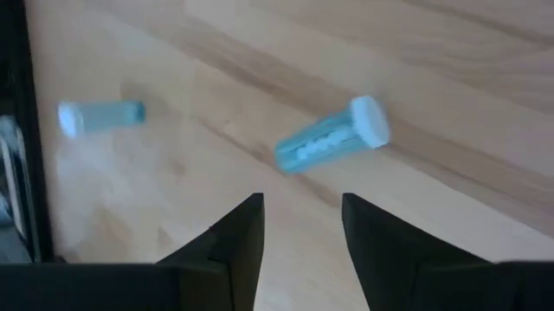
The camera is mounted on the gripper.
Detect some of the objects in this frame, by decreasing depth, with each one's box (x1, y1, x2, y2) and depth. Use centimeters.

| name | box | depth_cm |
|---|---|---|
| black tray | [0, 0, 54, 262] | 39.7 |
| light blue tube | [58, 100, 145, 137] | 22.6 |
| blue bottle with white cap | [274, 97, 390, 174] | 13.7 |

